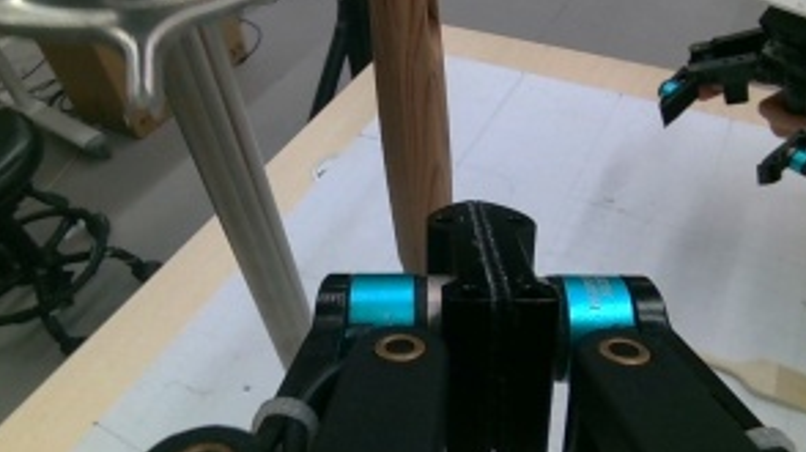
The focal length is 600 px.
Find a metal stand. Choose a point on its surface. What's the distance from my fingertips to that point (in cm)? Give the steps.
Where the fingertips would meet: pixel (468, 263), depth ≈ 11.4 cm
Metal stand: pixel (204, 94), depth ≈ 15.6 cm
Ahead = object depth - fingertip depth = 15.6 - 11.4 = 4.2 cm
Right of the fingertips ≈ -6.6 cm
Down from the fingertips ≈ -4.1 cm
Distance = sqrt(ahead^2 + right^2 + down^2) = sqrt(4.2^2 + (-6.6)^2 + (-4.1)^2) = 8.8 cm
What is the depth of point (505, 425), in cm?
8.8
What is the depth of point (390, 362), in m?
0.069
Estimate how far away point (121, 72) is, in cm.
164.2
